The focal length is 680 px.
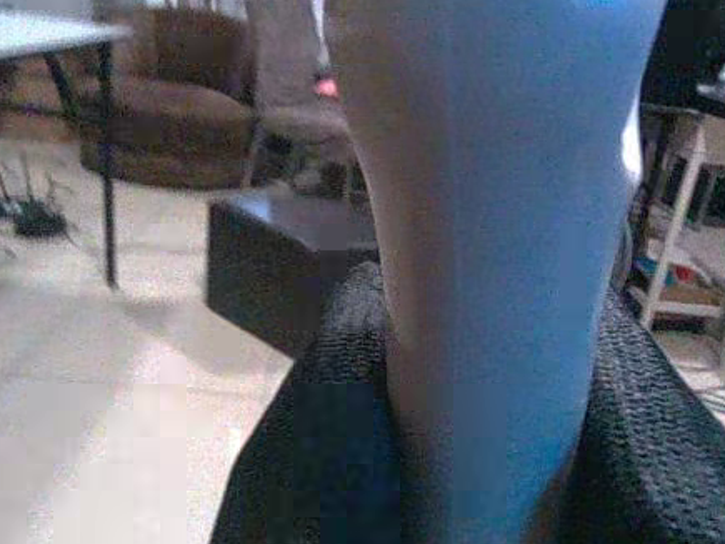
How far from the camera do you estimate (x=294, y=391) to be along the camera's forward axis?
6.7 centimetres

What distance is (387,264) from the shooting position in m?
0.060

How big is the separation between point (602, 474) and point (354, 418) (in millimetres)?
23

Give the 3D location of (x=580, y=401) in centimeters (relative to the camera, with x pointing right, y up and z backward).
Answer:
(2.0, -1.2, -6.1)

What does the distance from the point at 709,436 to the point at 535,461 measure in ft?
0.052

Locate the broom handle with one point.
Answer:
[492,184]

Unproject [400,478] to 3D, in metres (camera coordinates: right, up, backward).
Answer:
(0.004, -0.020, -0.067)

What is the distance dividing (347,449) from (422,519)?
13mm

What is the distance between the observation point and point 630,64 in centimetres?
5.8

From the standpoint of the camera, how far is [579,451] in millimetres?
65

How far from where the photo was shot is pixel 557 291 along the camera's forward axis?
0.180 feet

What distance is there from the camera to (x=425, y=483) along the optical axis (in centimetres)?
6.5

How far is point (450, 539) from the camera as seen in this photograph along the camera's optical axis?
6.6 centimetres

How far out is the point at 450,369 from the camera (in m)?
0.058
